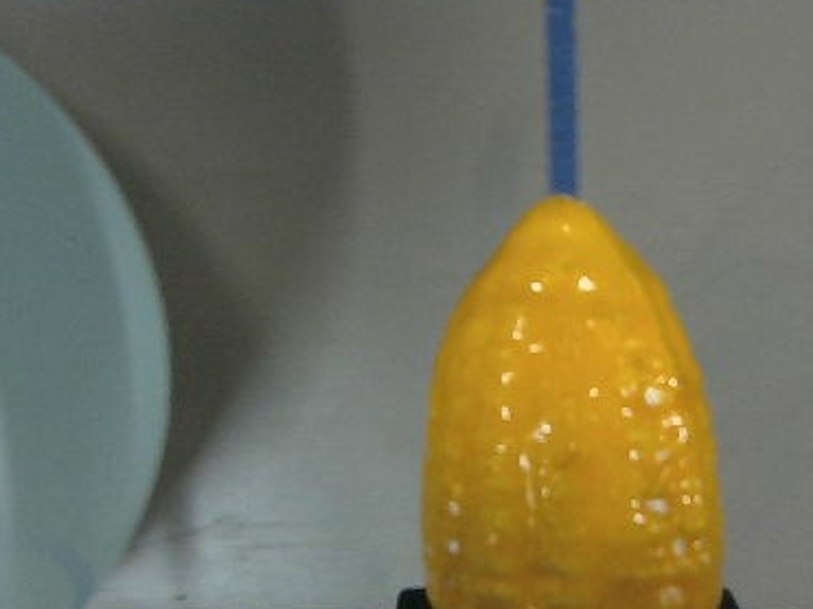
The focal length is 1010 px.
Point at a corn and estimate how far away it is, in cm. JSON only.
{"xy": [568, 515], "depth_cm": 12.0}
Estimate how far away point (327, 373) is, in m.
0.358
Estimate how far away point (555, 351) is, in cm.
12.4
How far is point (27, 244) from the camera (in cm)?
25.8
